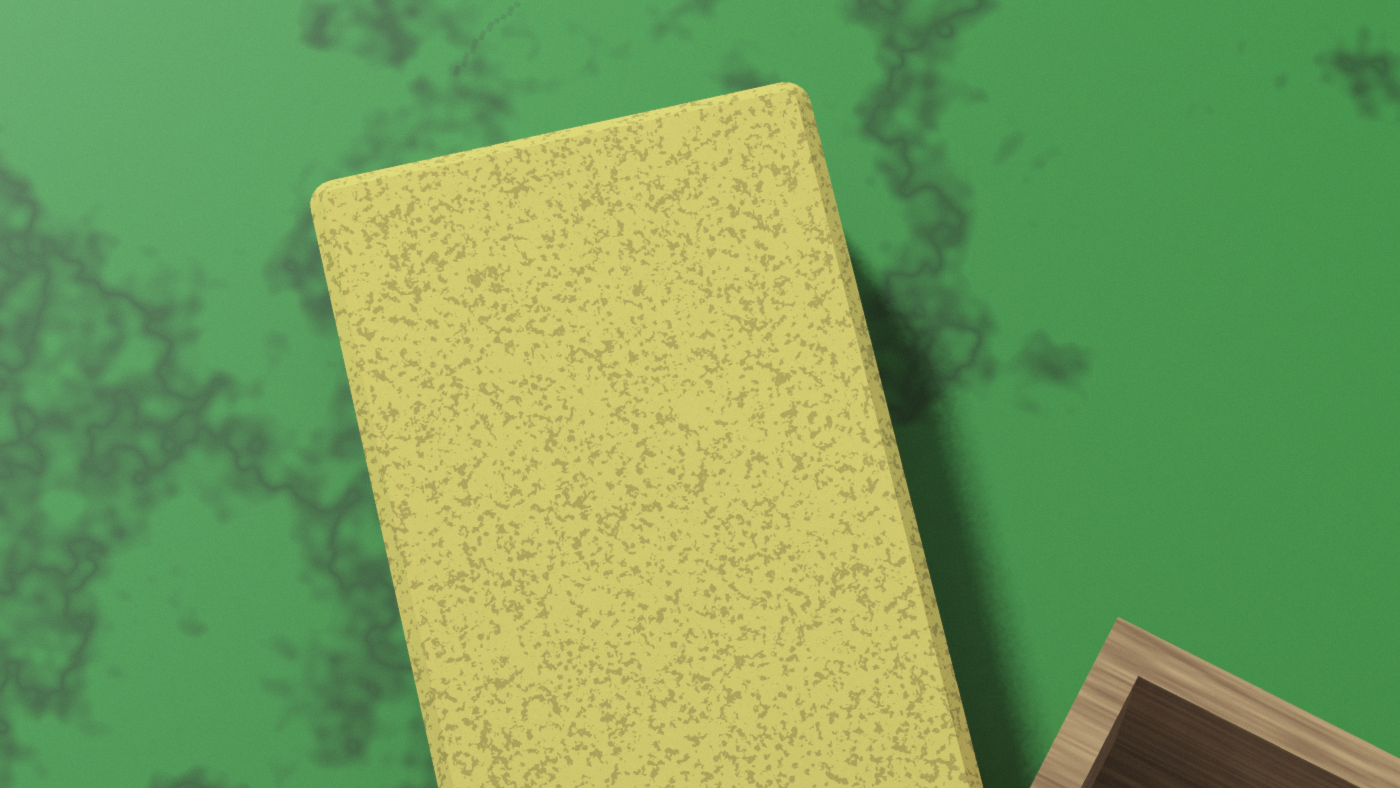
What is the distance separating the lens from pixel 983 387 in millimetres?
730

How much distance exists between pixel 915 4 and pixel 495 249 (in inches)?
3.43

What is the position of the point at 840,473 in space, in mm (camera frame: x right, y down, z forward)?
(19, 11, 686)

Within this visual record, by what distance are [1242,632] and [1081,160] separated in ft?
0.241

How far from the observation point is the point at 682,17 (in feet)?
2.447

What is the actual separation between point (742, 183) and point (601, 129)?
2.1cm

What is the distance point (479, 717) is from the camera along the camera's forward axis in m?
0.676

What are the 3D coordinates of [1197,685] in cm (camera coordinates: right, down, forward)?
(6.5, 3.8, 67.3)

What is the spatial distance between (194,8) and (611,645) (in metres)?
0.128

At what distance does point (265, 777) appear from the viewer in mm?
714

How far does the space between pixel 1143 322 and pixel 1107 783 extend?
0.224 ft

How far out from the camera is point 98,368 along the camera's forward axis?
0.731 meters

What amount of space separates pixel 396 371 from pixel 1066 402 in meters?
0.101

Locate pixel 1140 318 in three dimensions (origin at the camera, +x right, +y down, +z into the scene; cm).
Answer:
(6.3, -1.1, 73.3)

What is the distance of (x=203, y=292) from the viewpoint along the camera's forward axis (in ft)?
2.408

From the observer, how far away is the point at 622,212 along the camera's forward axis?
27.41 inches

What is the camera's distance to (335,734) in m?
0.716

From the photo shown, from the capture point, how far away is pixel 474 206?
696mm
